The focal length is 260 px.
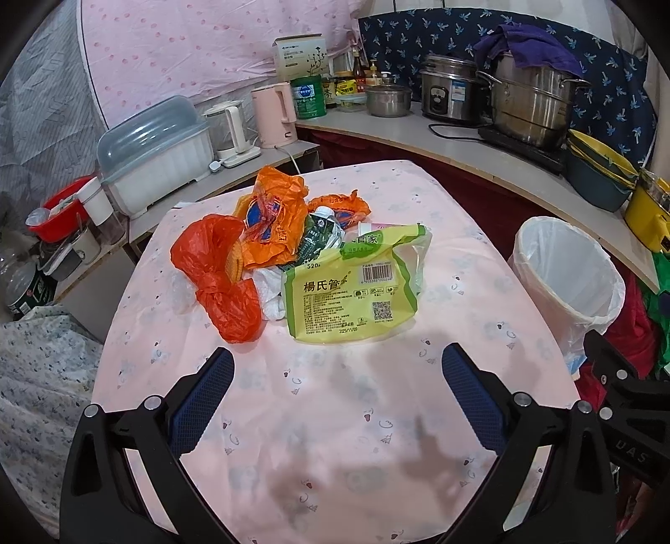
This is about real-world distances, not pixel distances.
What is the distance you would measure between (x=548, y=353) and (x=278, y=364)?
0.321 m

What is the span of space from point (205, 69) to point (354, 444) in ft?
3.771

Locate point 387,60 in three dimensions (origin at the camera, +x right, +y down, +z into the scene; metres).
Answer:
(0.266, -1.095, 0.980)

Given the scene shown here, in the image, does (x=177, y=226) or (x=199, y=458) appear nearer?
(x=199, y=458)

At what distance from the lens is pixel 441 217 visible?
40.9cm

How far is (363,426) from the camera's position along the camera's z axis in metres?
0.209

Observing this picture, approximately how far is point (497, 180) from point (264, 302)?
0.521 m

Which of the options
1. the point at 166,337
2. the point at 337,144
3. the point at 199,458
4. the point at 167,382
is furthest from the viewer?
the point at 337,144

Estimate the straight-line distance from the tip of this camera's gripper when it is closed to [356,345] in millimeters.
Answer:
151

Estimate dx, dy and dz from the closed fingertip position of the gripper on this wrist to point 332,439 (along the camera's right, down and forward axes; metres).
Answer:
(-0.003, 0.121, 0.073)

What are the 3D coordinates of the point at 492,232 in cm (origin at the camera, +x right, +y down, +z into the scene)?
(45.4, -11.5, 64.5)

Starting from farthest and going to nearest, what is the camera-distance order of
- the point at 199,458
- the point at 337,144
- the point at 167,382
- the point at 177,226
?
the point at 337,144, the point at 177,226, the point at 167,382, the point at 199,458

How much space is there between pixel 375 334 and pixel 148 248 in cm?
53.5

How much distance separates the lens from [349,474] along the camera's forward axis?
0.582 feet

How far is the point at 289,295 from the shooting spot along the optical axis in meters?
0.250

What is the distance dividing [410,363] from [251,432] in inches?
7.06

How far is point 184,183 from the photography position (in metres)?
0.707

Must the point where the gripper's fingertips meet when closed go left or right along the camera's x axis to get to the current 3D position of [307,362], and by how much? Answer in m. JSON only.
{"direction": "left", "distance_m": 0.031}

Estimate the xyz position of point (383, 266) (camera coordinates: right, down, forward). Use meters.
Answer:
(0.050, -0.005, 0.271)

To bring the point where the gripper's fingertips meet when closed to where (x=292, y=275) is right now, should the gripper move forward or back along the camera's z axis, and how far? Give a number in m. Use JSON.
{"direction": "forward", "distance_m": 0.106}

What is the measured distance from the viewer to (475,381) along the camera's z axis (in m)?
0.077

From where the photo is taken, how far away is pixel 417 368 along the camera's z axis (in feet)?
0.800

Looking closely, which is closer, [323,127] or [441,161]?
[441,161]

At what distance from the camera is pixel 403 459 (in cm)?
18.1

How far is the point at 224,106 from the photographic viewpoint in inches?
26.32

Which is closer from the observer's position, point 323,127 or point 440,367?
point 440,367

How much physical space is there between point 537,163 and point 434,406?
27.55 inches
